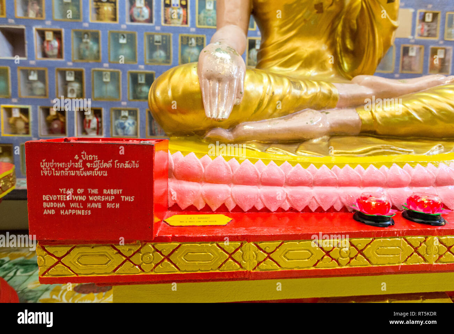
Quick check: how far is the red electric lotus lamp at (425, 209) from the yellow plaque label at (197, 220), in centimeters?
52cm.
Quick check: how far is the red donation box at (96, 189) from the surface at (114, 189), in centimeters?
3cm.
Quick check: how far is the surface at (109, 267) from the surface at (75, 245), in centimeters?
8cm.
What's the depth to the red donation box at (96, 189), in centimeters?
62cm.
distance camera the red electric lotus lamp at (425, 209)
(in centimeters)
76cm.
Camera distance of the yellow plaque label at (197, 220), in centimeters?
74cm.
